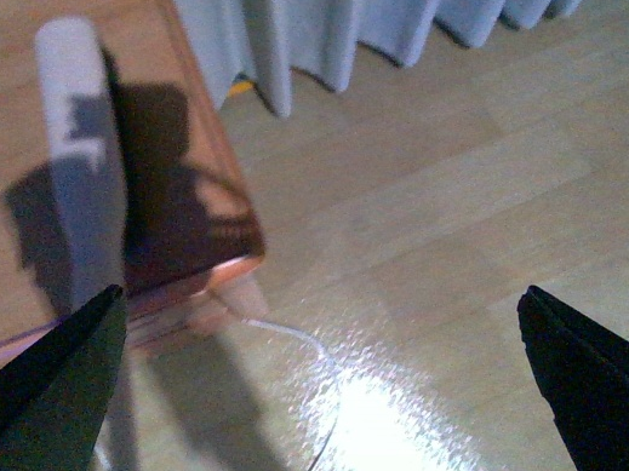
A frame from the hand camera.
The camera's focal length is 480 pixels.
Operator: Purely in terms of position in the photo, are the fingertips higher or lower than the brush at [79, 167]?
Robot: lower
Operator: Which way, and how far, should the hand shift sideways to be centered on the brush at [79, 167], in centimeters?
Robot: left by 11.8 centimeters
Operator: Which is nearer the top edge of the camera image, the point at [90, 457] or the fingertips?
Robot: the fingertips
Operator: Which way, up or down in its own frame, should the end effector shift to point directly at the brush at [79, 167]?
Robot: down
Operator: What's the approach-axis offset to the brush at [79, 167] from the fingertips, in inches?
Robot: 6.3 inches
